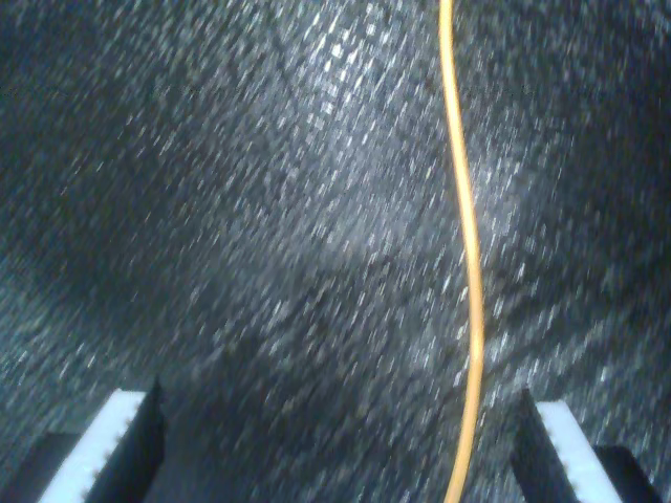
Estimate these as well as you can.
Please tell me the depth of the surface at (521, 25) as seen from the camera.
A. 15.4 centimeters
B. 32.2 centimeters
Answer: B.
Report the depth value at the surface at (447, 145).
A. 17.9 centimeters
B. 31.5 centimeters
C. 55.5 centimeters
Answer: B.
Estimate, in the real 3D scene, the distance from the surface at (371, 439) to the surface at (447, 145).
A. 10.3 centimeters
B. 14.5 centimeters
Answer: B.
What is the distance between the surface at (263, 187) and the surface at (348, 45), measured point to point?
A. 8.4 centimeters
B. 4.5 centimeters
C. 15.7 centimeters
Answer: A.
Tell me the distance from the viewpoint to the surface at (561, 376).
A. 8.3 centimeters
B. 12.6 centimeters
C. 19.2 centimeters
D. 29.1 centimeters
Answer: D.
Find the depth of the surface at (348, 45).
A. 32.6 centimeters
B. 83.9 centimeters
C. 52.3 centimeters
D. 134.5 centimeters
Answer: A.
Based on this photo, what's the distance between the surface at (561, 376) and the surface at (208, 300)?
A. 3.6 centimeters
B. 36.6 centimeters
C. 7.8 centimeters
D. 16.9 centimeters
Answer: D.
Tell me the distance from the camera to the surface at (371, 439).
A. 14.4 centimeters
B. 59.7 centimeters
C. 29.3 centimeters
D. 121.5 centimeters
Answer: C.
